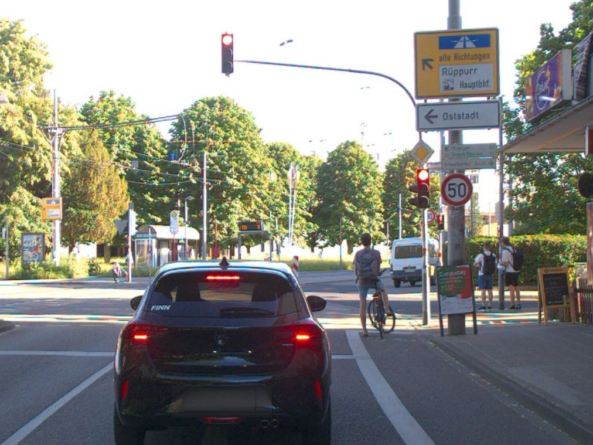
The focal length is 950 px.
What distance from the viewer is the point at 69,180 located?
63.3 m

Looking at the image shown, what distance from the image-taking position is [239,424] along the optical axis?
6784mm

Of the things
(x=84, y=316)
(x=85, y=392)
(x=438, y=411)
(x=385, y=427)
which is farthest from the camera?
(x=84, y=316)

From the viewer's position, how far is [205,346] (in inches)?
271

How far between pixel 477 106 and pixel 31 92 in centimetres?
4591

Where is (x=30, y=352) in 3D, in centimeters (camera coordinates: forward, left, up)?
(1412, 402, -187)

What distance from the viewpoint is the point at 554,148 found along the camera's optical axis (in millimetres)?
18264

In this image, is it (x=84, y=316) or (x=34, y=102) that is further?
(x=34, y=102)

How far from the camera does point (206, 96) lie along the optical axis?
255 ft

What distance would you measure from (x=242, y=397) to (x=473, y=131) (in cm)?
1405

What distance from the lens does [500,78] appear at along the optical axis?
17661mm

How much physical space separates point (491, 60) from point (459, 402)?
30.4 ft

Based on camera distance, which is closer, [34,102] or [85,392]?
[85,392]

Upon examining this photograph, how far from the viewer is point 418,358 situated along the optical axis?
14.0 meters

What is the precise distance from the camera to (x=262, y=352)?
6.94m

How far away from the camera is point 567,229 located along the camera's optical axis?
42195 millimetres

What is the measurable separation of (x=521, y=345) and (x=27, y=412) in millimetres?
8092

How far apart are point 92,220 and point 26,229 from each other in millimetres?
4644

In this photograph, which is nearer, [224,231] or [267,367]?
[267,367]

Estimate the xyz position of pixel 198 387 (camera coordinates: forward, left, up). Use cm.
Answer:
(681, 71, -114)

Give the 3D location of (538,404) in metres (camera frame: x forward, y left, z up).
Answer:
(9.57, -2.43, -1.74)

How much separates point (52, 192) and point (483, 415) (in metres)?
58.1

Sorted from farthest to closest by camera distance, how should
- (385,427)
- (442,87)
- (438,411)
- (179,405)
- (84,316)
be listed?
(84,316) → (442,87) → (438,411) → (385,427) → (179,405)
